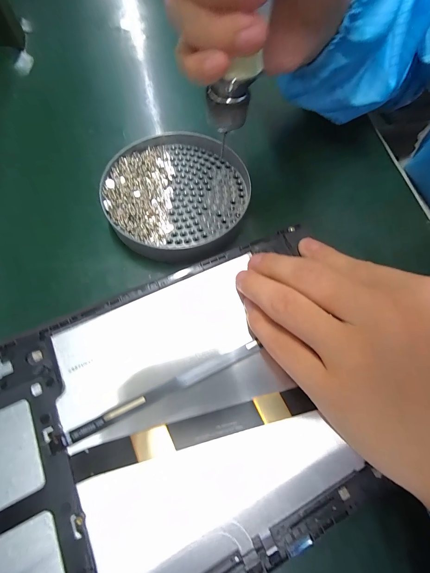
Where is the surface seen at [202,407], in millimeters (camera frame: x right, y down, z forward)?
(-6, 63, 138)

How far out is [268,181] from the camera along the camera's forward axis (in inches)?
9.81

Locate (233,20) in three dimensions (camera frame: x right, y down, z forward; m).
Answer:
(0.008, -0.116, 0.117)

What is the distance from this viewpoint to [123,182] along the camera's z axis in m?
0.21

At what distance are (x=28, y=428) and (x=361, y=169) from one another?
313 mm

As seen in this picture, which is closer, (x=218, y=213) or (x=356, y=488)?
(x=356, y=488)

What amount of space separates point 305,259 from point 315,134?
0.588 ft

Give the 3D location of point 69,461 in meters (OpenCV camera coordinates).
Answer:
(-0.070, 0.084, 0.129)

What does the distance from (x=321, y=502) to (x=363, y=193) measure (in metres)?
0.24

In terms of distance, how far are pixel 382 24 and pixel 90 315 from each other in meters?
0.25

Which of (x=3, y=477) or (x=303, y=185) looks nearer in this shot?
(x=3, y=477)

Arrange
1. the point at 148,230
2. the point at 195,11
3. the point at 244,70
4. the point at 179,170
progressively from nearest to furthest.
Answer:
the point at 195,11 → the point at 244,70 → the point at 148,230 → the point at 179,170

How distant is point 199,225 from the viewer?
204 millimetres

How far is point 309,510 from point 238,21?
0.730 ft

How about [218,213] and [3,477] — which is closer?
[3,477]

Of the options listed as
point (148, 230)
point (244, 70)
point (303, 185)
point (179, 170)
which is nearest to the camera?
point (244, 70)

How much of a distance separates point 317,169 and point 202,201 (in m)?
0.12

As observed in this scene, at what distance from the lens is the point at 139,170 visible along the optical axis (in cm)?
21.8

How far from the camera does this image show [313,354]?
0.13m

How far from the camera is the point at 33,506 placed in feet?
0.40

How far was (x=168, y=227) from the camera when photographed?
0.20 meters

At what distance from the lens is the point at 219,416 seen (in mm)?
141

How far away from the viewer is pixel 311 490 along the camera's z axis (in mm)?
135
